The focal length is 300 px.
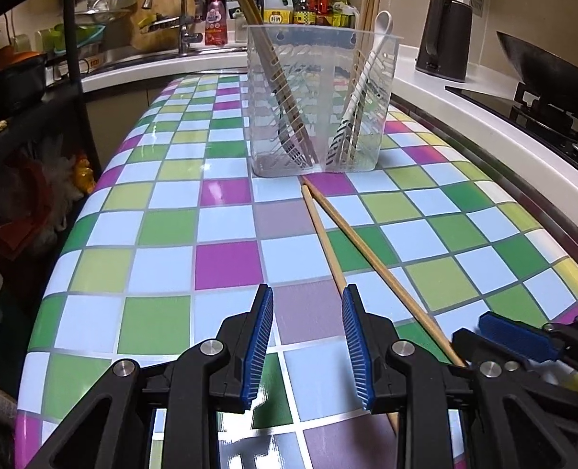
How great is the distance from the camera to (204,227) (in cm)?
24.1

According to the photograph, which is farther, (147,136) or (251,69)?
(147,136)

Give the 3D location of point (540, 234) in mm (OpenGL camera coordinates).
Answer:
(269, -5, -232)

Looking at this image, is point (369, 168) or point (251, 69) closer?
point (251, 69)

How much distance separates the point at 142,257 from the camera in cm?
20.9

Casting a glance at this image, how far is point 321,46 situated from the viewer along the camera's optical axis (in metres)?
0.22

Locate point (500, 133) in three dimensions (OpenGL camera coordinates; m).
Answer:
(0.296, 0.139, -0.317)

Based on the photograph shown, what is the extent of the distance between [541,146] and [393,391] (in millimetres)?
473

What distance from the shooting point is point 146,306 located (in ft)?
0.58

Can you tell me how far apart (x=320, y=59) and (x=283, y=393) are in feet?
0.86

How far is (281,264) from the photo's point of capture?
0.21m

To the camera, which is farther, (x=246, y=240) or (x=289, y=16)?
(x=289, y=16)

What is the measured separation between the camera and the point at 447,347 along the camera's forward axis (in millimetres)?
155

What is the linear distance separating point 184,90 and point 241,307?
577 millimetres

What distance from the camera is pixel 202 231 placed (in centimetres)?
23.6

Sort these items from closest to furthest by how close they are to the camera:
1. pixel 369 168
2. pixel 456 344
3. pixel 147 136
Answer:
pixel 456 344 < pixel 369 168 < pixel 147 136

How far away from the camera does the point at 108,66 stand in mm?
963

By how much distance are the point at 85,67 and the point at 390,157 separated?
124.9cm

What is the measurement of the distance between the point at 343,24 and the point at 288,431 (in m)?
1.32

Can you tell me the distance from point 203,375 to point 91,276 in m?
0.17

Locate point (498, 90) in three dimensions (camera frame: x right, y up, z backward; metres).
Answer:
(0.667, 0.459, -0.683)

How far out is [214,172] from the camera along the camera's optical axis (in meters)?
0.31

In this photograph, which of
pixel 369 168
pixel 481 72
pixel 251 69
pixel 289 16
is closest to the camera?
pixel 251 69
